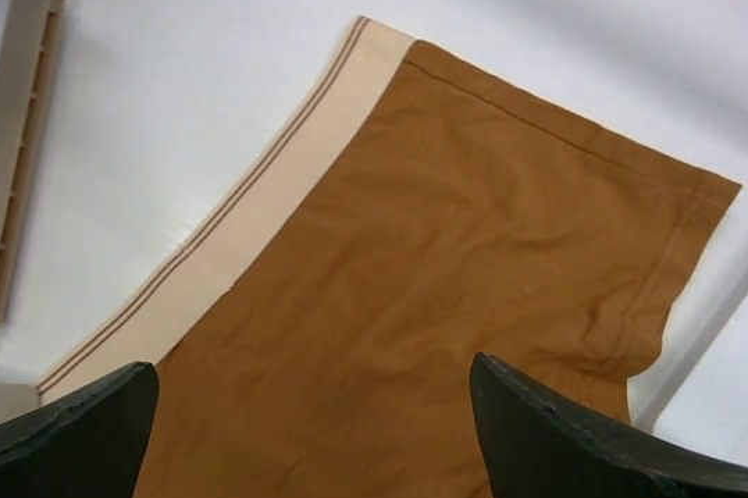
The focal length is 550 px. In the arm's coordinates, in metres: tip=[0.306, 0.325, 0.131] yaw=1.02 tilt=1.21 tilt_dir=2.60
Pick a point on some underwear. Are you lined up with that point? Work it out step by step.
Underwear: pixel (434, 216)
Where the gripper would land if it went straight down: (329, 419)
Gap right in the picture ≈ 0.052 m
Gap up in the picture ≈ 0.095 m
Picture right, in the arm's axes = (cos(yaw), sin(yaw)) = (cos(1.02), sin(1.02)) = (0.523, 0.852)
Picture up, in the arm's axes = (-sin(yaw), cos(yaw)) = (-0.852, 0.523)
Move = gap right * picture right + gap up * picture up = 0.052 * (0.523, 0.852) + 0.095 * (-0.852, 0.523) = (-0.054, 0.094) m
Goal = tip + move = (0.306, 0.325) + (-0.054, 0.094) = (0.252, 0.419) m
Length of the move = sqrt((-0.054)^2 + 0.094^2) = 0.108 m
Lined up (within 0.02 m)? 0.108 >= 0.02, so no
